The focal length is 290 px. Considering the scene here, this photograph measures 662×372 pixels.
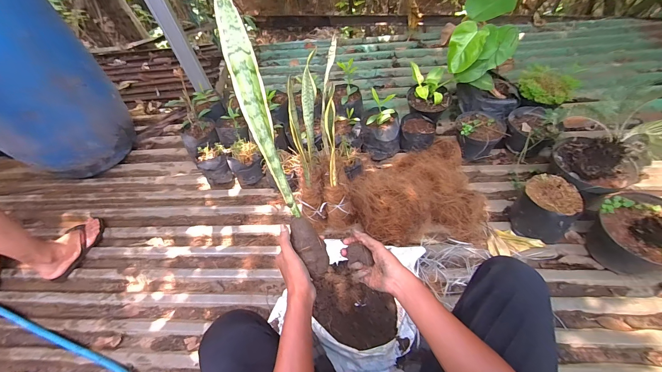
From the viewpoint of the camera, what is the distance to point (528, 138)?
0.971 metres

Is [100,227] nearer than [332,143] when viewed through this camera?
No

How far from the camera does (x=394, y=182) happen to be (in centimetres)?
90.7

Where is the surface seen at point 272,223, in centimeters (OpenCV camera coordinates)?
(-21.3, 13.6, 107.6)

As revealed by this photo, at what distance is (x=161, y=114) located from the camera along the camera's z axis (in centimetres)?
148.2

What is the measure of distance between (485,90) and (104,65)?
6.944ft

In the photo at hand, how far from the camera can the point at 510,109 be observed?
3.493 ft

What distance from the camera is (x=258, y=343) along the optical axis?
485 millimetres

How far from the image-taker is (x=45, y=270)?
95.1 centimetres

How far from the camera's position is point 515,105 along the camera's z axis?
3.571 ft

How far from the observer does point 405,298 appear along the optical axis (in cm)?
52.7

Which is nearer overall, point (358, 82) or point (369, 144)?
point (369, 144)

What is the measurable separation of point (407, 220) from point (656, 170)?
0.928 m

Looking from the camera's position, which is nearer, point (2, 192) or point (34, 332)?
point (34, 332)

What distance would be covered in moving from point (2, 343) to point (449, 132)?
163.9cm

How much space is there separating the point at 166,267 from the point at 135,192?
15.34 inches

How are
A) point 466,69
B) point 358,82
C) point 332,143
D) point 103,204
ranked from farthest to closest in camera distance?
point 358,82 → point 103,204 → point 466,69 → point 332,143

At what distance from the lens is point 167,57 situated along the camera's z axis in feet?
5.875

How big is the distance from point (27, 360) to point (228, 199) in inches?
28.39

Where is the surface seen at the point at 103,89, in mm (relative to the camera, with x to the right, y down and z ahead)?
(-898, -380, 1157)

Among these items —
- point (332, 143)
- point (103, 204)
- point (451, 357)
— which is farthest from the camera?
point (103, 204)

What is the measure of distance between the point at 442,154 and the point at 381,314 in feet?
1.897

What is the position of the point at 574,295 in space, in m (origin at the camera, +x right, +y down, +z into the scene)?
(0.676, 0.306, 0.816)
